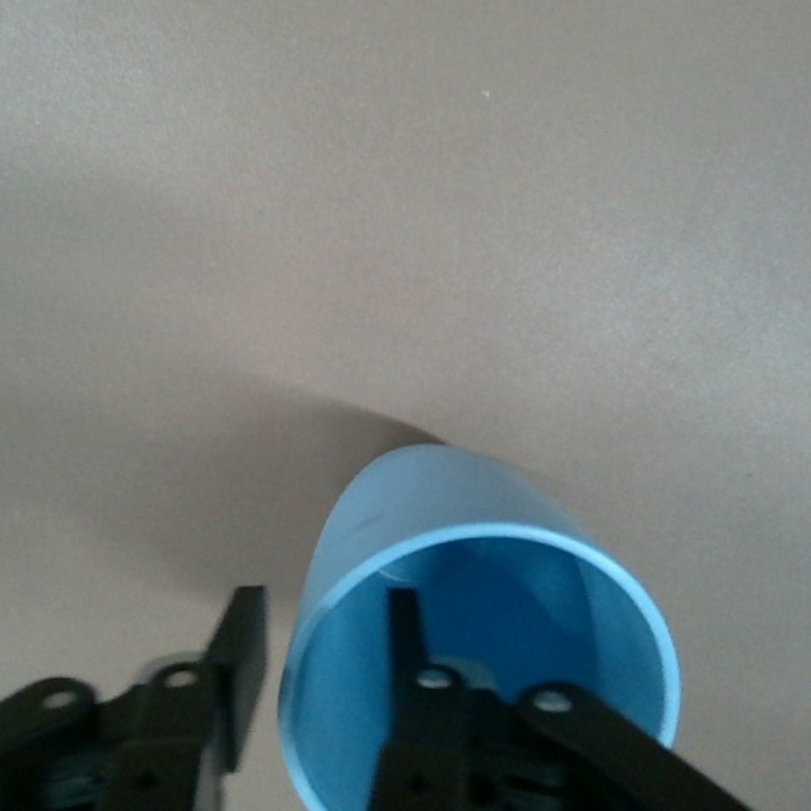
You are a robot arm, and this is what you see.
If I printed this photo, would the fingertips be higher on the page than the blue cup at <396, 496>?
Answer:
no
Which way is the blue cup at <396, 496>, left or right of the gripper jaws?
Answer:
right
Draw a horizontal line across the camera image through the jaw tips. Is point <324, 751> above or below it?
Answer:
below
